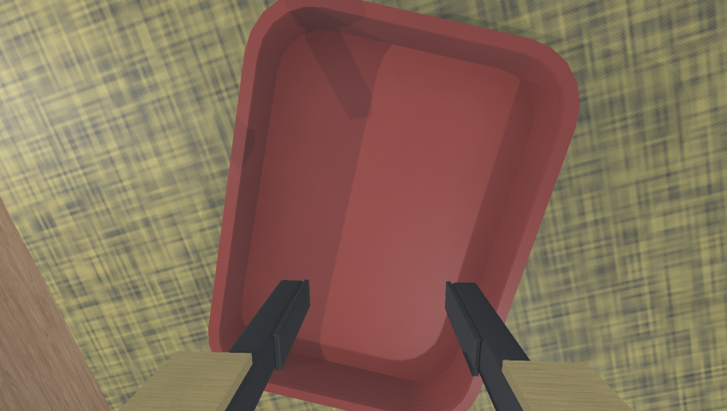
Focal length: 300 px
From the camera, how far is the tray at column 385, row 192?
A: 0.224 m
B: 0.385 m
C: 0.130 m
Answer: A
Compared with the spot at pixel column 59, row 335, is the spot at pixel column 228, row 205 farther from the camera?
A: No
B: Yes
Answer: A
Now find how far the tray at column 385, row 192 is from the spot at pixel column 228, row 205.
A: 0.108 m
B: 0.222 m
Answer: A
